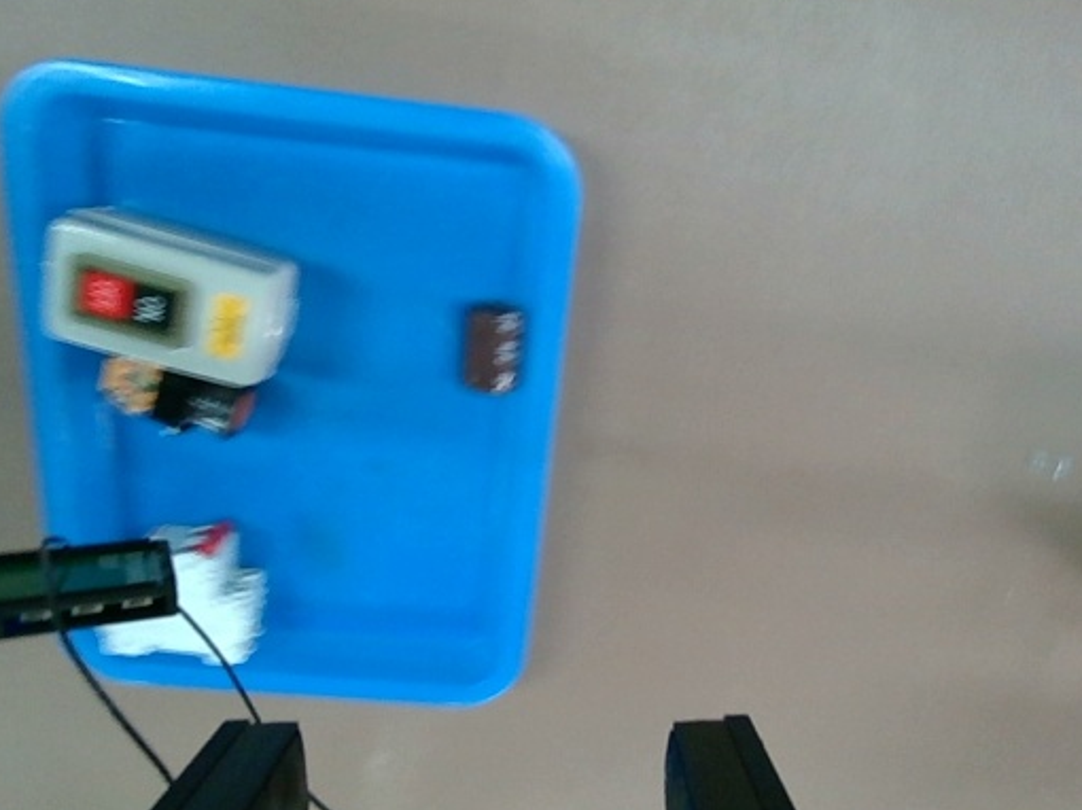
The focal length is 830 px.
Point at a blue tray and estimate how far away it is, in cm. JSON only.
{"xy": [385, 486], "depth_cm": 46.7}
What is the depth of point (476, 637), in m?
0.50
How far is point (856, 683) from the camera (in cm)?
53.5
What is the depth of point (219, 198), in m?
0.41
